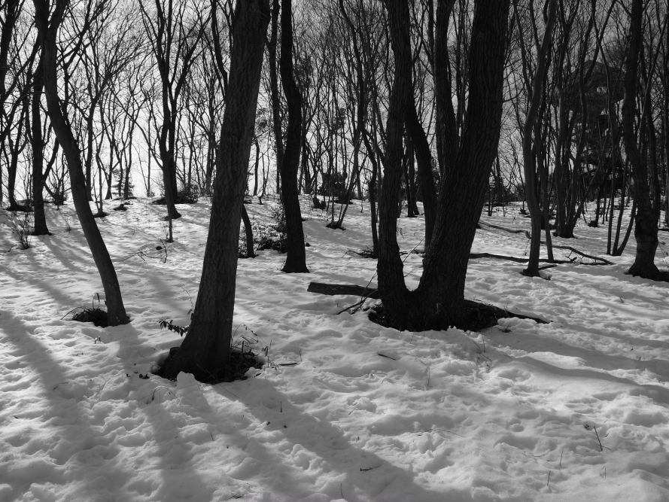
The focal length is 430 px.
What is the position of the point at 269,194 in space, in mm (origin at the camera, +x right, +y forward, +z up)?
(-3451, 22382, 2965)

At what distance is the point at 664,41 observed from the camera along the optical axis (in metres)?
10.8

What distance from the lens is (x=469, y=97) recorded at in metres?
4.19

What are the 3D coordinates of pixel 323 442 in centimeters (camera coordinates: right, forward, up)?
(-7, 264, -118)

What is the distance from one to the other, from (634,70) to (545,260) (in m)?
3.43

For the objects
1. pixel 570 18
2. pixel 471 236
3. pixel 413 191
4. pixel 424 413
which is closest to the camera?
pixel 424 413

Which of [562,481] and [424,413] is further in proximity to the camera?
[424,413]

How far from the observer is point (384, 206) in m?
4.65

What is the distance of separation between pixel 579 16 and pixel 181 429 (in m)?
11.2

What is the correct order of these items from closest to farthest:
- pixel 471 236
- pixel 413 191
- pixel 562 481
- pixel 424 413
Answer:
pixel 562 481 → pixel 424 413 → pixel 471 236 → pixel 413 191

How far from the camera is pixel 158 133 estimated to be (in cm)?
2066

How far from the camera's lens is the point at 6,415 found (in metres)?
2.77

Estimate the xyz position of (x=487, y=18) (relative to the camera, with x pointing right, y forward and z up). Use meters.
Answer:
(1.42, 4.03, 2.16)

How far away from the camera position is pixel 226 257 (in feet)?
11.0

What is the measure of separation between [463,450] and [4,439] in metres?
2.73

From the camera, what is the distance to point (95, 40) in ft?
43.0

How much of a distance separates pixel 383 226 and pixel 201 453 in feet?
9.68

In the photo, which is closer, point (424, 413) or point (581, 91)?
point (424, 413)

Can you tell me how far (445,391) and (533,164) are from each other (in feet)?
16.1

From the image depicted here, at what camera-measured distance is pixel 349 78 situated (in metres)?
11.9

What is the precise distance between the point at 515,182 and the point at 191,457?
93.1ft

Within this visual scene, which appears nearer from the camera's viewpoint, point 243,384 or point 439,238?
point 243,384

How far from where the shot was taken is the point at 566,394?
3.11m
